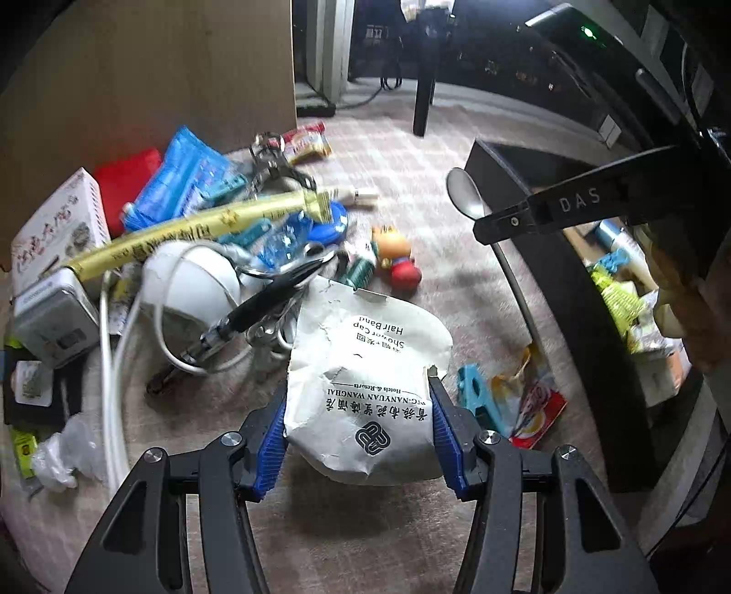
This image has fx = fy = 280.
**Suppose a toss meant for the white shower cap packet @ (359, 403) hit the blue clip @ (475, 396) instead. Did it go wide to the right or left of the target, as seen by the camera?**
Right.

**If the arm picks up the white shower cap packet @ (359, 403) and sets it down on the blue clip, is its sideways motion in the image leftward?**
No.

